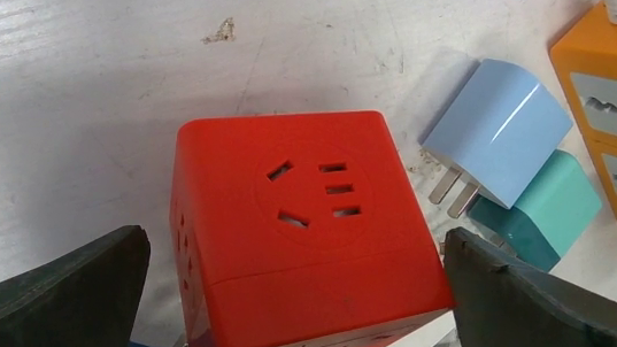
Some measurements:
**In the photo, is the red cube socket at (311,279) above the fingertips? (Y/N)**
N

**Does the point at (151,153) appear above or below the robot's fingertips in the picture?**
above

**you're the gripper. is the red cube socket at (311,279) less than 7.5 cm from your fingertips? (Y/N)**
Y

